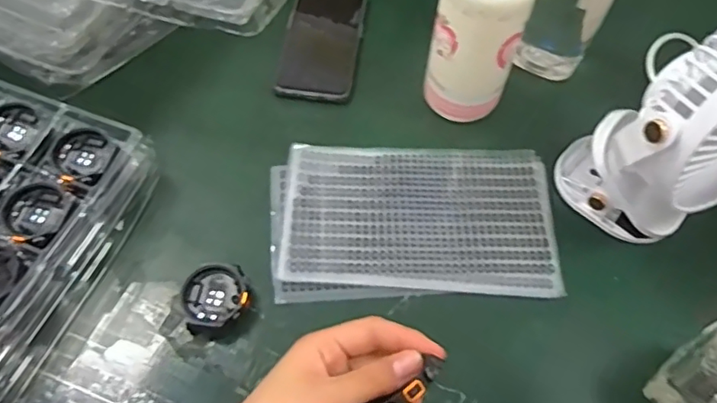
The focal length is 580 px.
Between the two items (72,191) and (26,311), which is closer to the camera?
(26,311)

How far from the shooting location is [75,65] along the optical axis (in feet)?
1.695

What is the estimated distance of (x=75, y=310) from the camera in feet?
1.437

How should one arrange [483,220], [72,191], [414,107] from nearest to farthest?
1. [72,191]
2. [483,220]
3. [414,107]

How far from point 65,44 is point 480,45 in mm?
341

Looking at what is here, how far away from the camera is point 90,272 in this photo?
44.9 centimetres

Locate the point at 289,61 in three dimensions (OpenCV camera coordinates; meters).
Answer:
(-0.086, -0.175, 0.728)

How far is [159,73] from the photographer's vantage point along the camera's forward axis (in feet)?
1.889

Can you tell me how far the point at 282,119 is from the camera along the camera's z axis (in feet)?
1.821

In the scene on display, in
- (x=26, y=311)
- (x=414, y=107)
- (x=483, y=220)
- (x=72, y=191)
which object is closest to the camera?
(x=26, y=311)

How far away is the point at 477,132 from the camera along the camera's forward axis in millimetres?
559

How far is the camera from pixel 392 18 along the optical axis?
62.8 cm

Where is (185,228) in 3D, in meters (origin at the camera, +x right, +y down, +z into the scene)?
(-0.143, 0.022, 0.483)

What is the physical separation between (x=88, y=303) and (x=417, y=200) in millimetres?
277

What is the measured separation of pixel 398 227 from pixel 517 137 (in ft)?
0.516

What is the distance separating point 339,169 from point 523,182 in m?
0.165

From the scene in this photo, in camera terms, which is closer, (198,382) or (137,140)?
(198,382)

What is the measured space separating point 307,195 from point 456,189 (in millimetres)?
131

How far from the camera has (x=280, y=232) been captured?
18.90 inches

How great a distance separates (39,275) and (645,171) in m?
0.434

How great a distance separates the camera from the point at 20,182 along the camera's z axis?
45.1 centimetres

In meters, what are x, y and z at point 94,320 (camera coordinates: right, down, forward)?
(-0.202, 0.091, 0.446)

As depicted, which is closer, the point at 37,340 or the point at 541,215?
the point at 37,340
